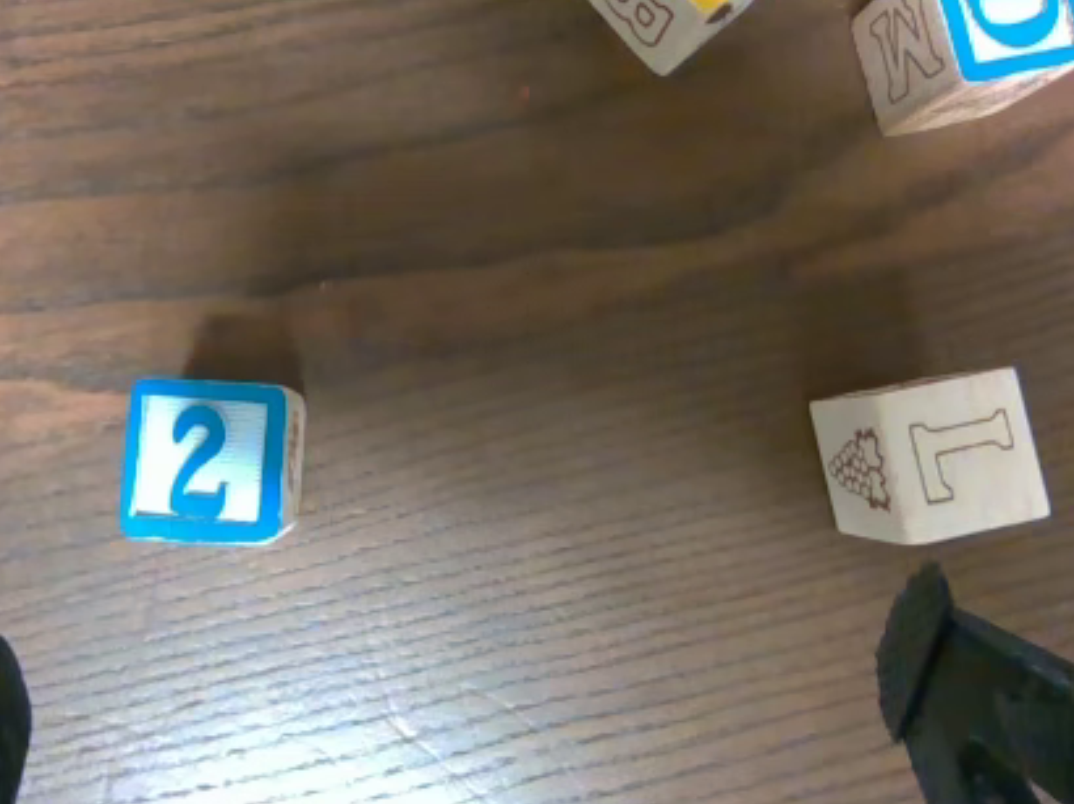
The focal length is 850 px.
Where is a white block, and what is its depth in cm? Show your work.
Position in the image: (925, 443)
Opposite edges: (914, 383), (947, 537)
Size in pixels = sqrt((947 - 914)^2 + (537 - 383)^2) = 157 px
Actual size ≈ 3.1 cm
Depth = focal length * actual size / size in pixels = 850 * 3.1 / 157 = 16.8 cm
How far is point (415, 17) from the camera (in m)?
0.200
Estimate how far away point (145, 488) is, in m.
0.158
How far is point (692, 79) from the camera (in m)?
0.202
